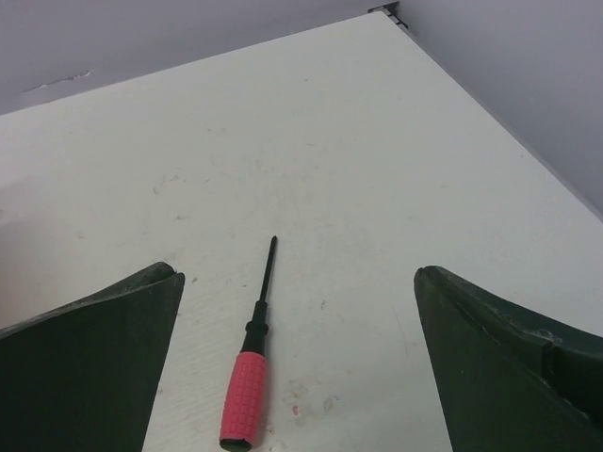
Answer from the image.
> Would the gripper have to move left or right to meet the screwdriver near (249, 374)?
left
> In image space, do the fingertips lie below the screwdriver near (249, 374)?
no
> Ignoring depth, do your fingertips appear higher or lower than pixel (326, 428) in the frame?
higher
